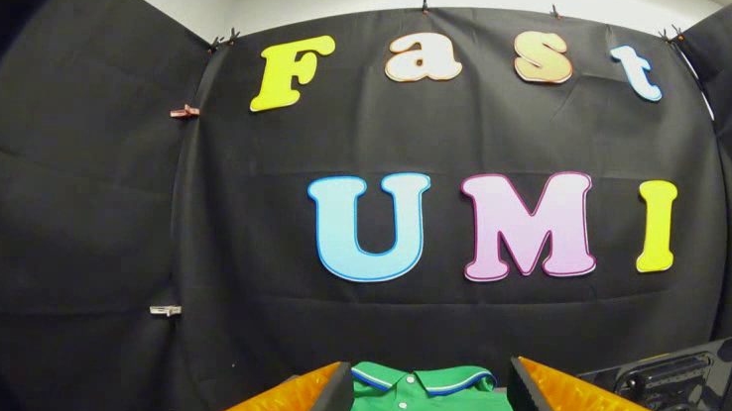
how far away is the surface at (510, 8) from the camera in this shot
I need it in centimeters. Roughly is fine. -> 100 cm
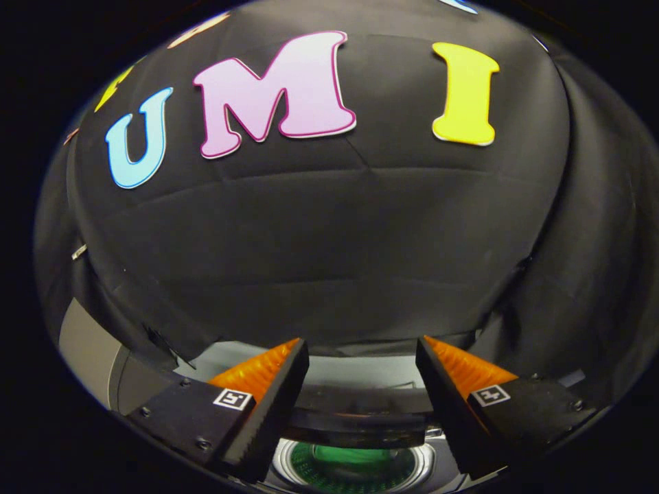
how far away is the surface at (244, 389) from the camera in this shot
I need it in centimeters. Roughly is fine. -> 8 cm
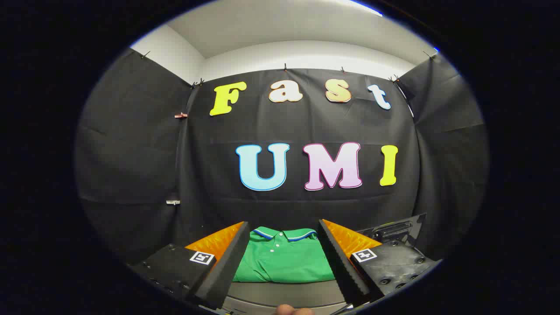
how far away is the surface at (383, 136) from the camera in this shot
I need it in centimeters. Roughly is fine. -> 90 cm
